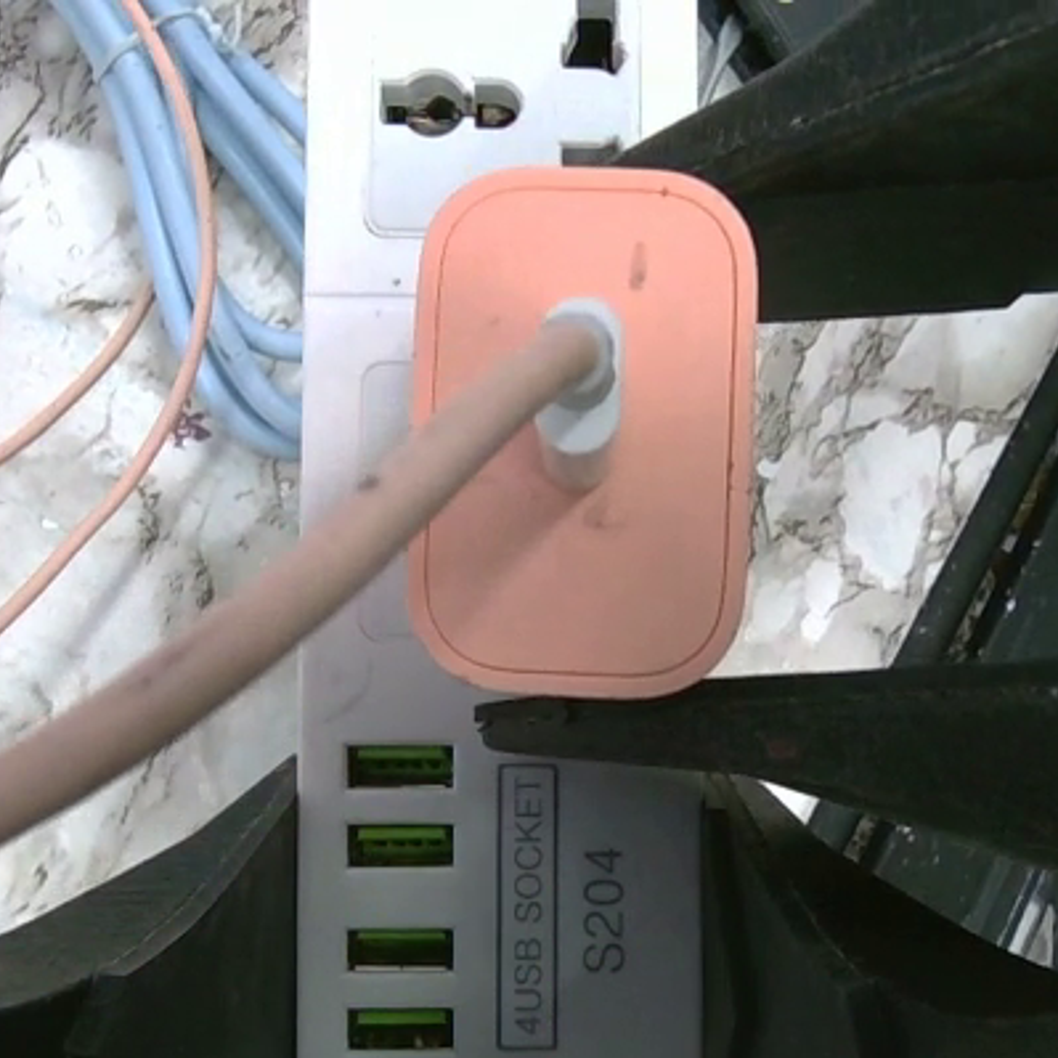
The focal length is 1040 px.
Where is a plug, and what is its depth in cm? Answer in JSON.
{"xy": [584, 568], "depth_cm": 8.3}
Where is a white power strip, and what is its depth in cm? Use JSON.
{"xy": [494, 902], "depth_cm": 12.2}
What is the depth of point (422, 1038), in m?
0.12
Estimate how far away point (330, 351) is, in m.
0.12
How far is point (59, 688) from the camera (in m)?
0.24
